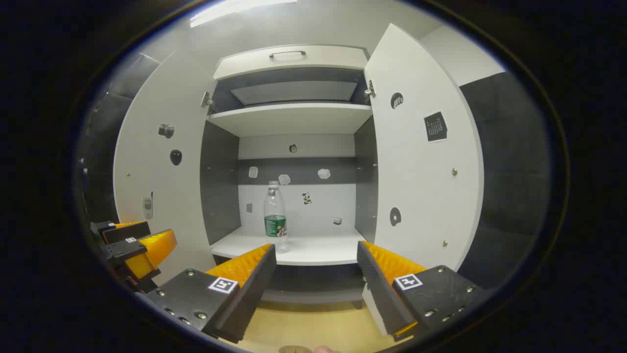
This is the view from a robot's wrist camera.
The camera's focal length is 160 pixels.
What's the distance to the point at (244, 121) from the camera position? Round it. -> roughly 44 cm
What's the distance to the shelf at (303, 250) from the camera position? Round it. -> roughly 40 cm
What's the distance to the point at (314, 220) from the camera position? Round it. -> roughly 58 cm
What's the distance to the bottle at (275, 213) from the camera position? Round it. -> roughly 43 cm
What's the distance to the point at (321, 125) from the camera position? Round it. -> roughly 52 cm
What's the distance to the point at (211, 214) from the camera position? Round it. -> roughly 39 cm
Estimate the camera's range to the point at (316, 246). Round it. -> roughly 43 cm
